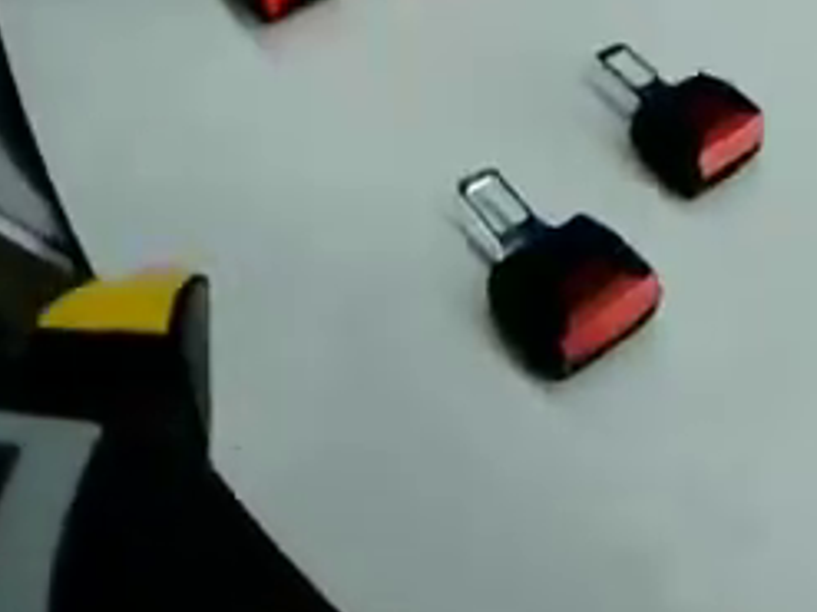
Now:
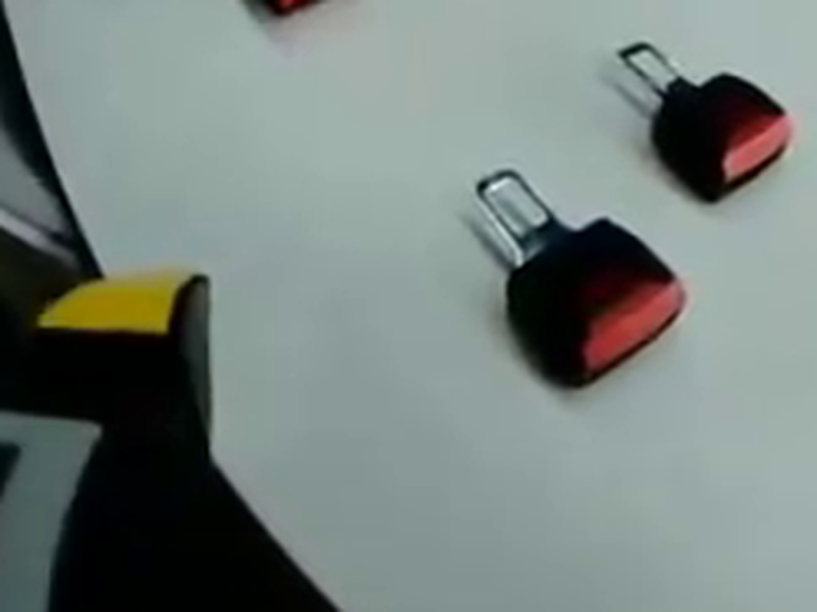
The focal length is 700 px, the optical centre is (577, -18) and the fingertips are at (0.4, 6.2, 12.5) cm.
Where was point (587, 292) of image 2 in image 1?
[566, 287]
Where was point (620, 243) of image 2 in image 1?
[598, 238]
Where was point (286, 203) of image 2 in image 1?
[274, 206]
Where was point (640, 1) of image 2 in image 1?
[616, 4]
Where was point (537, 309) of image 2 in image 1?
[517, 304]
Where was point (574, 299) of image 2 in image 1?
[554, 294]
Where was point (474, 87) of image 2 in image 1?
[456, 90]
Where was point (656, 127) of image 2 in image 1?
[634, 126]
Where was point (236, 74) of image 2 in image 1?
[225, 82]
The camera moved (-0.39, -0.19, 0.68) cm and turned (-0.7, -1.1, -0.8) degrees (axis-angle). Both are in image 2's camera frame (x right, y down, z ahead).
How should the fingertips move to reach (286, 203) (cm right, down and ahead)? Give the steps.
Same point in image 1: (274, 206)
Lens distortion: too large to triangulate
Estimated depth ~ 24.7 cm
Right of the camera ~ -11.4 cm
Down from the camera ~ 8.6 cm
Offset = (right, down, depth) - fingertips = (-11.4, 8.6, 24.7) - (0.4, 6.2, 12.5) = (-11.8, 2.4, 12.2) cm
Would closing now pinch that exact spot? no
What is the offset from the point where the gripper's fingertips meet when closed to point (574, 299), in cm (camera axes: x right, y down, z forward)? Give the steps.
Same point in image 1: (554, 294)
Lens distortion: significant, but it mostly cancels in the depth
Corrected for the turn = (554, 294) rotated by (0.7, 1.1, 0.8) degrees = (563, 283)
Shift in y = 283 - 299 = -16 px
Pixels from centre = 283 - (-18) = 301 px
Depth = (focal length * move down - pixels from centre * move ahead) / shift = (700 * (-0.19) - 301 * 0.68) / (-16) = (-133 - 204.68) / (-16) = -337.68 / (-16) = 21.1 cm
Right of the camera ~ -0.1 cm
Down from the camera ~ 10.3 cm
Offset = (right, down, depth) - fingertips = (-0.1, 10.3, 21.1) - (0.4, 6.2, 12.5) = (-0.5, 4.1, 8.6) cm
Would closing now pinch that exact spot? no
